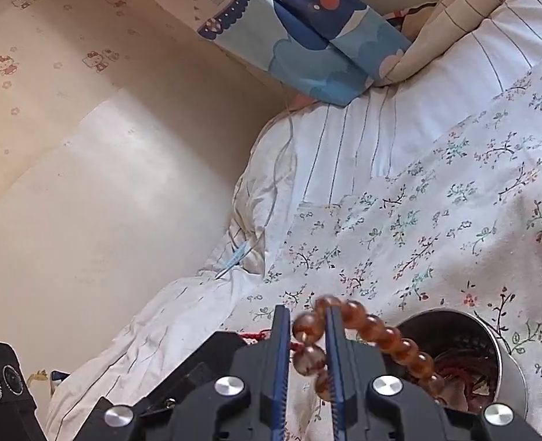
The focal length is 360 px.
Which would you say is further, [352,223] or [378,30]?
[378,30]

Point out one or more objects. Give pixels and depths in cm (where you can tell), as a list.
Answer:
- wall [14,131]: 81.9 cm
- amber bead bracelet [380,335]

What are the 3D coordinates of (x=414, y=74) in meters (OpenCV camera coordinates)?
(0.327, -0.344, 0.739)

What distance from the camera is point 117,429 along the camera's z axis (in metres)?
0.063

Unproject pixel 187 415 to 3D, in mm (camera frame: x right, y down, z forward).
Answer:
(-19, 42, 68)

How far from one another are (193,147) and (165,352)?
0.688 m

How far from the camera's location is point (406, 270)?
1.013ft

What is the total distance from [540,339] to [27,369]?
0.923m

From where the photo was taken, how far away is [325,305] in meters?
0.130

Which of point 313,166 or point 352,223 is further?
point 313,166

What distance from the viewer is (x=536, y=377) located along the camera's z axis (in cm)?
14.2

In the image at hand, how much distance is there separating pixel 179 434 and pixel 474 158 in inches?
15.12

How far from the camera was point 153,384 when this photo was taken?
1.535 ft

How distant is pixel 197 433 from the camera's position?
63 mm

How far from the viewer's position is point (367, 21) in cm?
75.4

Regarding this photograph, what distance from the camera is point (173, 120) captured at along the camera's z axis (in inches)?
41.62

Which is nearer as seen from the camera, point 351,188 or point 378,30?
point 351,188

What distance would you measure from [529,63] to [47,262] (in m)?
1.022
